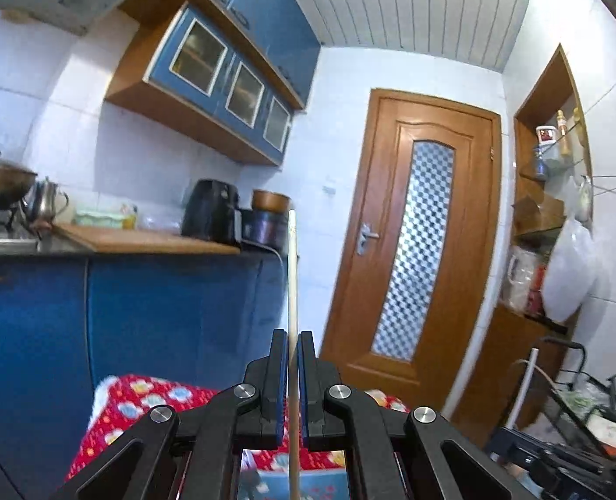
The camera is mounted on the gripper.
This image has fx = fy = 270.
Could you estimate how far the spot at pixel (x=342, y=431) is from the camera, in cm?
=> Around 6.4 cm
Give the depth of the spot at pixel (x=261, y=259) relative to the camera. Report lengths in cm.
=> Around 125.9 cm
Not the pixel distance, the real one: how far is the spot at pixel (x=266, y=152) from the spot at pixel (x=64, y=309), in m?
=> Around 1.297 m
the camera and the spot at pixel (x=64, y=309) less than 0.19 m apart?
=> No
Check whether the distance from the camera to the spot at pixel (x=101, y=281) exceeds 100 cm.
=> No
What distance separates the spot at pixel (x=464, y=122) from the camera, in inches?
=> Around 52.7 in
